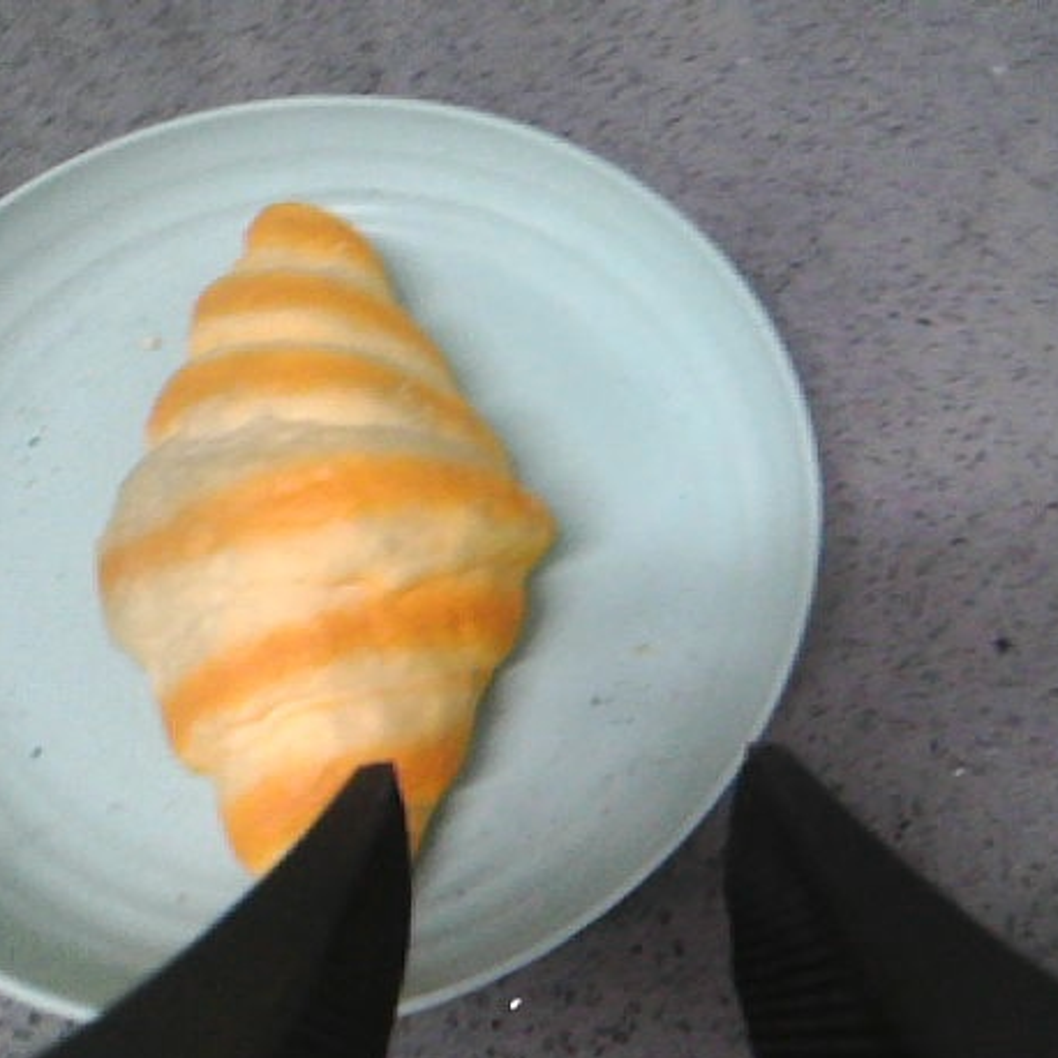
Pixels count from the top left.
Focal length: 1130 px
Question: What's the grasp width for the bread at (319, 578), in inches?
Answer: About 3.1 inches.

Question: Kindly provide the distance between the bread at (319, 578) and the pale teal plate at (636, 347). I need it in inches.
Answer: About 4.1 inches.

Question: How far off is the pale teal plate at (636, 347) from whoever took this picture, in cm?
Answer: About 26.5 centimetres.

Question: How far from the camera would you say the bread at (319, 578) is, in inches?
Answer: About 7.7 inches.

